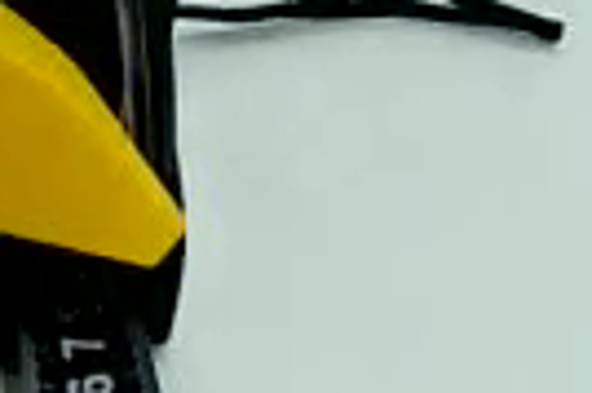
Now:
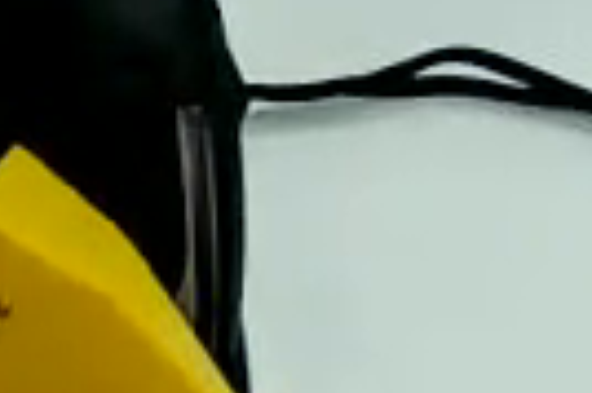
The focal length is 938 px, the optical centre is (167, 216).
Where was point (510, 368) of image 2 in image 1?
[425, 226]
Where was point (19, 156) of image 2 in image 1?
out of view
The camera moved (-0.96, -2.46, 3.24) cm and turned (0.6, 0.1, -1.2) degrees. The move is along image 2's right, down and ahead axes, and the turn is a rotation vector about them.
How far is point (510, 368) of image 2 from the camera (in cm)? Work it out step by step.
Match in image 1: (425, 226)
Lens distortion: too large to triangulate
Depth by eye ≈ 17.5 cm
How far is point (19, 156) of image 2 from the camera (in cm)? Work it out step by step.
Match in image 1: out of view, so can't triangulate
Depth by eye ≈ 10.7 cm
